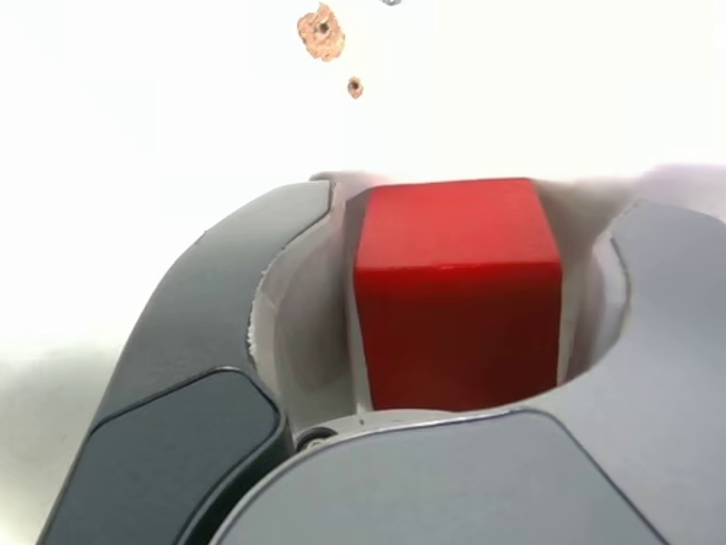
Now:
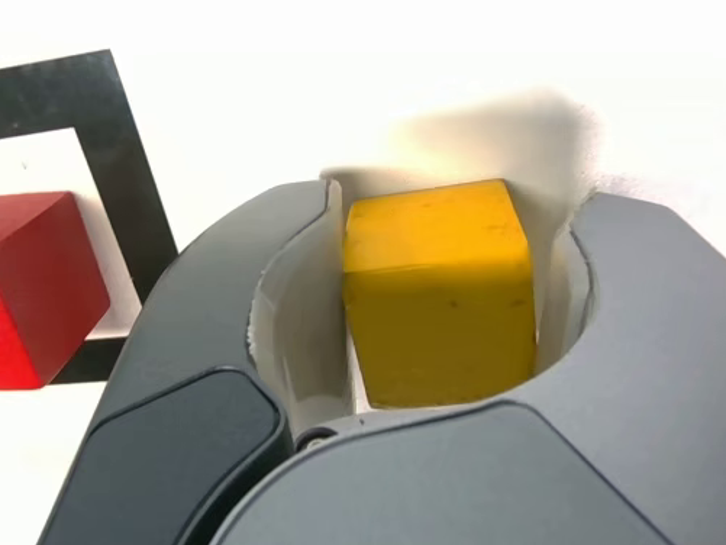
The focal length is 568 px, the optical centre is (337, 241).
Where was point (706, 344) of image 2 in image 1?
moved
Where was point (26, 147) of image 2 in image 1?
out of view
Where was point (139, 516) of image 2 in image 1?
on the gripper
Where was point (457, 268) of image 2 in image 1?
moved
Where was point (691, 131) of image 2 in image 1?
out of view
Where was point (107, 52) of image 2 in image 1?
out of view
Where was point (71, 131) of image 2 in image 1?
out of view
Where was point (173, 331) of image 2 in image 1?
on the gripper
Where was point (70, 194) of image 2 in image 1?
out of view
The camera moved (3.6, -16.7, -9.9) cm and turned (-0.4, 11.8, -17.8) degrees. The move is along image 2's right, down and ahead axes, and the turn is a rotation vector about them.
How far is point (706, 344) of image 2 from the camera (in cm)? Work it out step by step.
Match in image 1: it moved, so can't triangulate
Depth ~ 6.8 cm
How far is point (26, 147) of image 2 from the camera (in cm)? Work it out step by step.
Match in image 1: out of view, so can't triangulate
Depth ~ 15.7 cm
